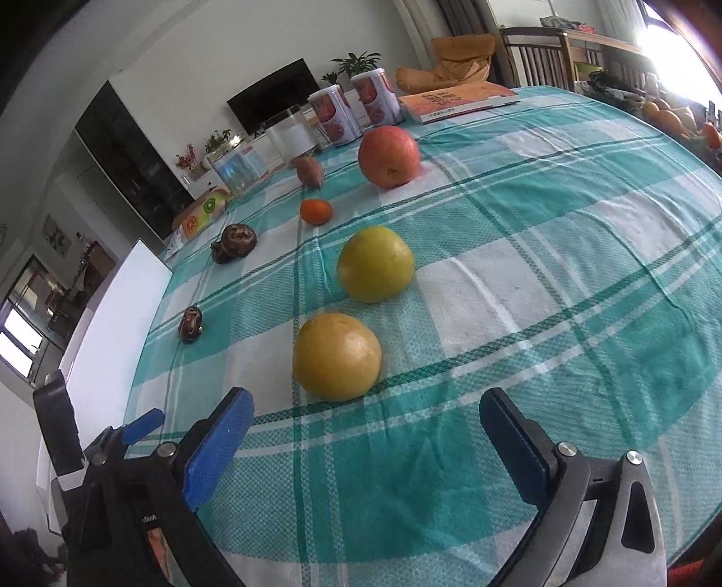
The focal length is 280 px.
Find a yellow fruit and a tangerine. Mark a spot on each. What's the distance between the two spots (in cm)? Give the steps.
Yellow fruit: at (336, 357), depth ≈ 13.3 cm
Tangerine: at (316, 211), depth ≈ 27.6 cm
Offset in the image plane ≈ 13.2 cm
Depth offset = 27.6 - 13.3 = 14.3 cm
Total distance = √(offset in the image plane² + depth offset²) = √(13.2² + 14.3²) = 19.5 cm
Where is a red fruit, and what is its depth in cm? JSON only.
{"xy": [389, 156], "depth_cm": 24.3}
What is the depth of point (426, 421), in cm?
13.3
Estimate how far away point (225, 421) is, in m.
0.086
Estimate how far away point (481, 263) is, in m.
0.179
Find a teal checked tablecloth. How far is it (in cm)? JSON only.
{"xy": [519, 280], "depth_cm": 15.9}
